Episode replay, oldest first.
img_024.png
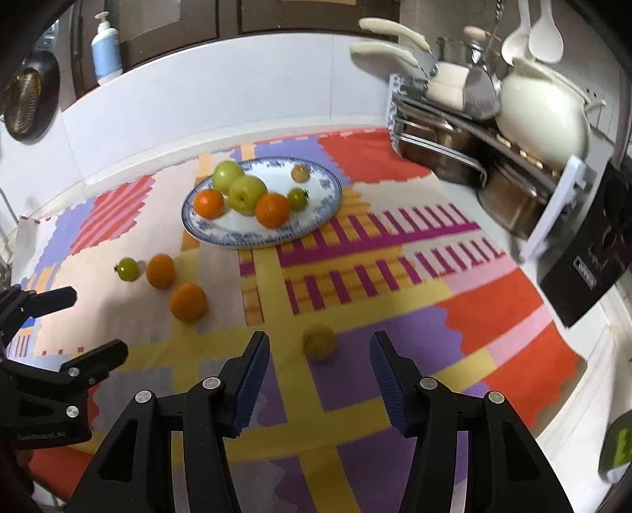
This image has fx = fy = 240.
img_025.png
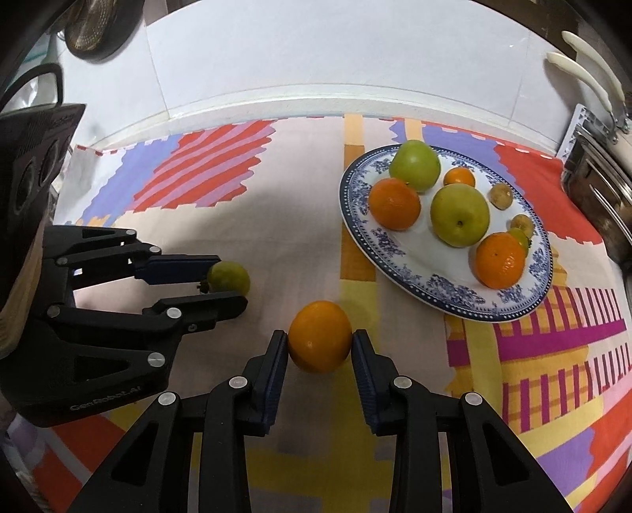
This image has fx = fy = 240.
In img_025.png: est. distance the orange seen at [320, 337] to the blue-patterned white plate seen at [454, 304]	0.09 m.
